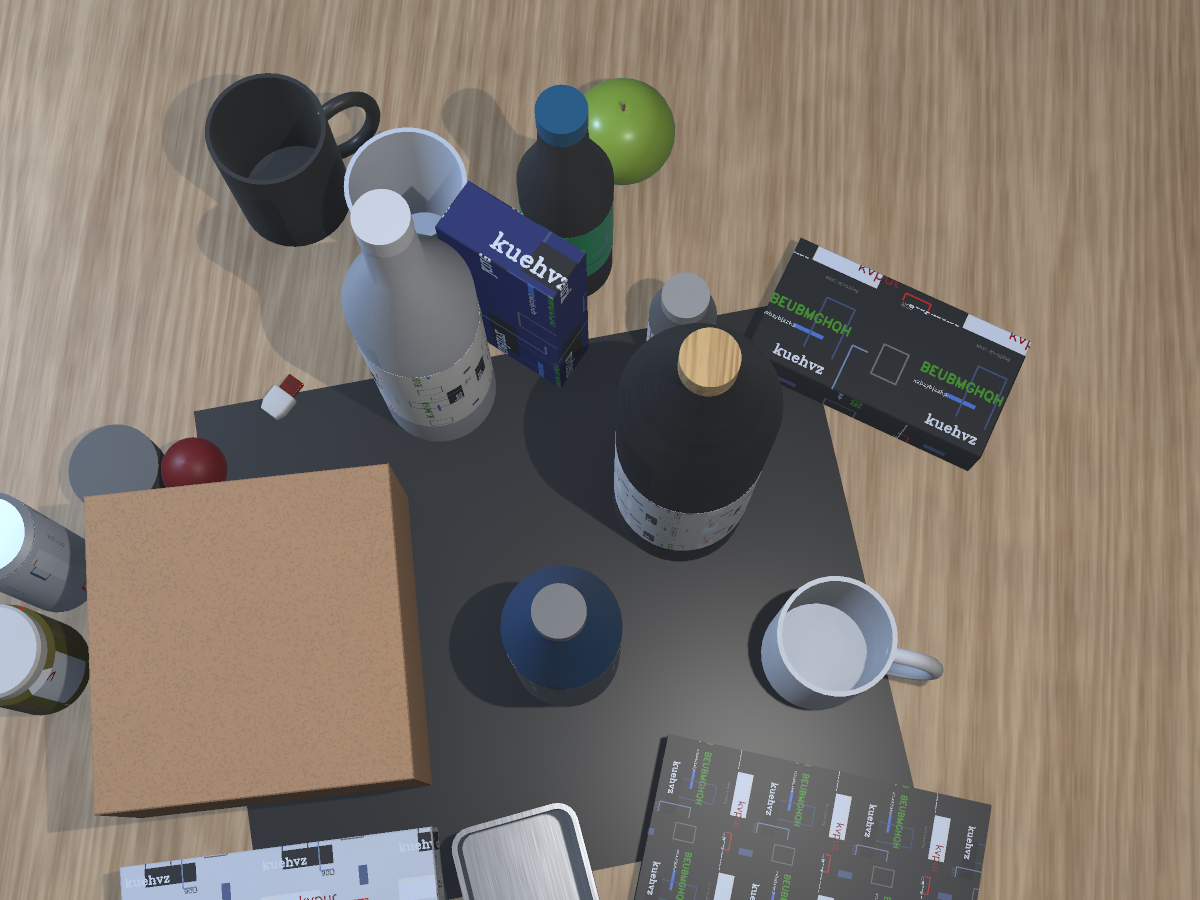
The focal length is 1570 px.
Prompt: Can you tell how far the mug seen at (275, 145) is from the camera (inches)? Reply in plain English.
Response: Around 43.4 inches.

Prompt: Give me the depth of the spot at (1001, 175). Answer in inches. Reply in plain English.
Response: Looks like 43.7 inches.

Prompt: What's the distance to the bottle seen at (692, 438) from the camera position (inches)? Reply in plain English.
Response: 31.2 inches.

Prompt: Straight-line distance, the mug seen at (275, 145) to the box seen at (522, 282) (inches)? Reply in plain English.
Response: It's about 11.7 inches.

Prompt: How far does the spot at (256, 519) lie from the point of view of this shot (inches)? Reply in plain English.
Response: Somewhere near 37.3 inches.

Prompt: So how far away from us is the box seen at (522, 282) in this picture (inches)? Reply in plain English.
Response: Estimated at 35.5 inches.

Prompt: Can you tell how far the ball seen at (193, 463) is from the camera (inches)? Reply in plain English.
Response: The camera is 40.0 inches from the ball seen at (193, 463).

